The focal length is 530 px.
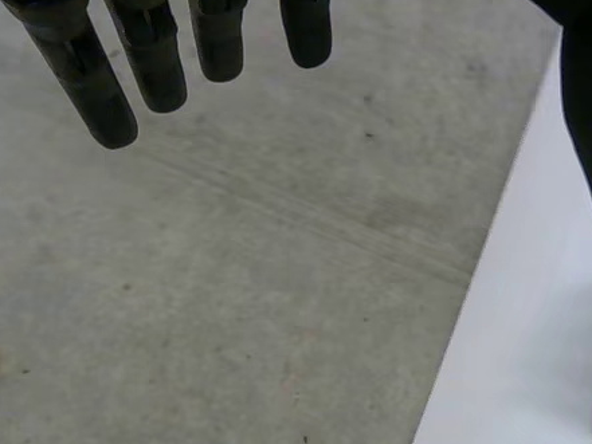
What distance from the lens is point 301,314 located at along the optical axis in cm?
51.9

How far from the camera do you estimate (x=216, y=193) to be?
0.539 metres

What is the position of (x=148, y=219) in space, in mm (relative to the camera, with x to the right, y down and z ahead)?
(-146, -2, 532)

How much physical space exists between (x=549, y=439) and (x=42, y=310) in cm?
45.5

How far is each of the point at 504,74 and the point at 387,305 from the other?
11.01 inches

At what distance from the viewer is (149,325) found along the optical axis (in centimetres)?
51.4

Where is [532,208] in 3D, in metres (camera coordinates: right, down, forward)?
(0.201, -0.011, 0.439)

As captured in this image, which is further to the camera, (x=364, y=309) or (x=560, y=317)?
(x=364, y=309)

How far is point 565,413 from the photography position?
26.2 centimetres

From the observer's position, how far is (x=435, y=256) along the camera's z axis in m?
0.532

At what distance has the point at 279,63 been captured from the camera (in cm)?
56.4

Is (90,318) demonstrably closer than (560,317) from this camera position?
No

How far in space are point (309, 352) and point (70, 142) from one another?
31.7 cm

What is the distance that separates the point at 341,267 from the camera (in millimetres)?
528

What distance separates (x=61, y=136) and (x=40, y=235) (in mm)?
102

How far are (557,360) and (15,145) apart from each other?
0.521 meters

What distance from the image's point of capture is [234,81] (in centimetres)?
55.9

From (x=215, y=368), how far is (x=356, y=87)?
321mm

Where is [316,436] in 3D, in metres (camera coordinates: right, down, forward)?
(0.020, 0.210, 0.498)

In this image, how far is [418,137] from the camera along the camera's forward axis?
21.81 inches

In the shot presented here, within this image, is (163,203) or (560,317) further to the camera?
(163,203)
